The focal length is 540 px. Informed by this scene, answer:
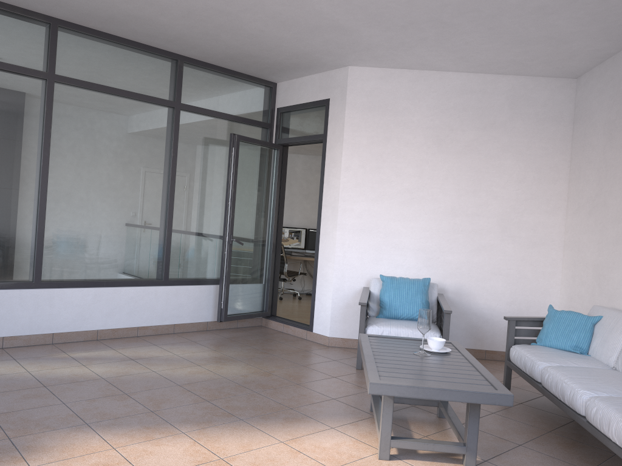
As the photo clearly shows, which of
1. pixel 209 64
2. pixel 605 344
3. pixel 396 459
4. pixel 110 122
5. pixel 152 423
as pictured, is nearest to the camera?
pixel 396 459

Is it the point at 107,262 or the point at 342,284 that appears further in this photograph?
the point at 342,284

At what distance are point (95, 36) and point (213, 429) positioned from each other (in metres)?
3.78

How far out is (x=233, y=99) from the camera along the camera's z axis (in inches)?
238

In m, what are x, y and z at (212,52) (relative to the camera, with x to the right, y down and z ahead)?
(-0.99, -1.82, 5.41)

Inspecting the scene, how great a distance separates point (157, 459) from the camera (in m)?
2.71

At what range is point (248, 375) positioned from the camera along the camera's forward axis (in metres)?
4.31

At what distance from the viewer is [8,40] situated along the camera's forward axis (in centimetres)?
453

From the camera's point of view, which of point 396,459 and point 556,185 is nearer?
point 396,459

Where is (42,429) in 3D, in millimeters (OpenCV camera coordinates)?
(-1482, 1086, 2977)

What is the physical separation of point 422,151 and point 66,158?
342 cm

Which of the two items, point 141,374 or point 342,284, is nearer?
point 141,374

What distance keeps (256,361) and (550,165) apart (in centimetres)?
349

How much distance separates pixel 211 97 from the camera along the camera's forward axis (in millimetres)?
5858

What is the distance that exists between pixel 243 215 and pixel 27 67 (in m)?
2.46

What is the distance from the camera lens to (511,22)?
414 cm

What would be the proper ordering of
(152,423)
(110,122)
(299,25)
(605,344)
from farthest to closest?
(110,122) → (299,25) → (605,344) → (152,423)

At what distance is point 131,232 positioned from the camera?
5.35 meters

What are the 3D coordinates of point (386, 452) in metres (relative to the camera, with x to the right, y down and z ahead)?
(0.40, 1.18, 2.89)

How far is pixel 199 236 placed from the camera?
19.2ft

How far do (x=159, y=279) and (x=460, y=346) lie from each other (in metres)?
3.21

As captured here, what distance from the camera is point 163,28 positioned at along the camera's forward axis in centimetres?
483

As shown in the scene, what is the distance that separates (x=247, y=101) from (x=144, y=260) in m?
2.15
